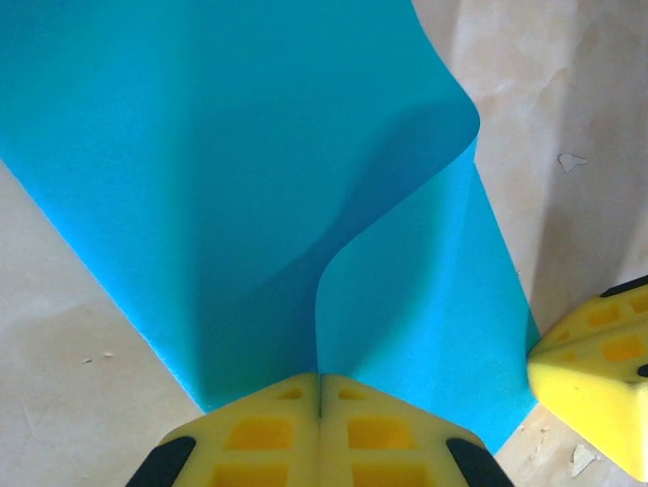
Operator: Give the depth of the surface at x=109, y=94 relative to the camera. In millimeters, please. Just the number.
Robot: 74
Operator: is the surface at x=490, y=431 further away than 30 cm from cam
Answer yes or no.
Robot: No
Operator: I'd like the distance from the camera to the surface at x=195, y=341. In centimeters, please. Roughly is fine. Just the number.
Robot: 8
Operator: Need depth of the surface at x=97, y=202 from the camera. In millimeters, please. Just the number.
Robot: 74
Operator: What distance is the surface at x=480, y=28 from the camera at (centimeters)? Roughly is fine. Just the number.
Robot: 12
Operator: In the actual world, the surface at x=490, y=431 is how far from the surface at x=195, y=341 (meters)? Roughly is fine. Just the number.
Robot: 0.10
